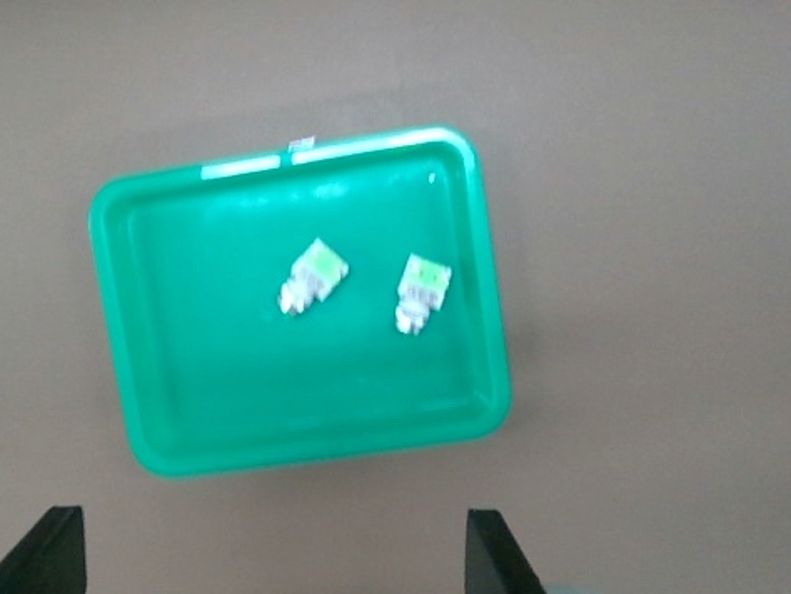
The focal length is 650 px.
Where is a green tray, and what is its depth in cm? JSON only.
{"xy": [234, 384], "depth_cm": 58.7}
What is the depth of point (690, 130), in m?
0.537
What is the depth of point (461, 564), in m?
0.595
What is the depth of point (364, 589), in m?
0.605
